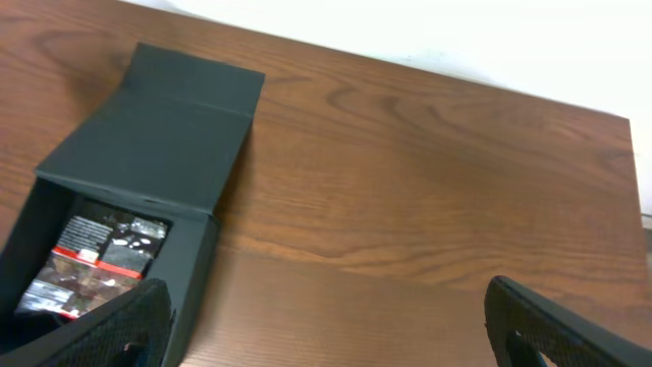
Does the end effector need a leftward or rightward shift to align with the container at (x=153, y=122)?
1: right
2: left
=> 2
Moving forward 0.2 metres along where it's aimed, does the hand stay short of the container at (x=153, y=122)?
1: Yes
2: No
=> 1
